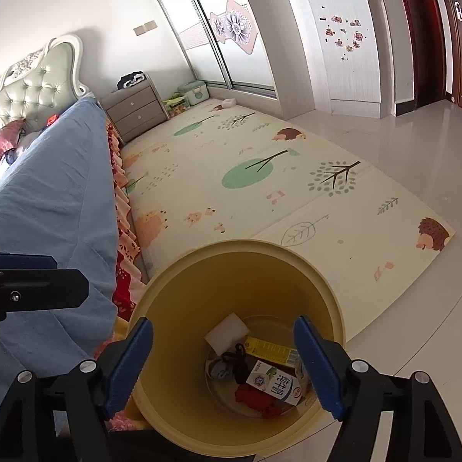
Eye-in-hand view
- object width the white sponge block: 5.4 centimeters.
- the milk carton-the grey drawer chest closer to camera: The milk carton.
- proximity winner the blue cover vs the yellow box: The blue cover.
- distance camera to the white sponge block: 46.8 centimeters.
- the white sponge block located at [226, 333] to the milk carton located at [274, 384] dist: 14.4 centimeters.
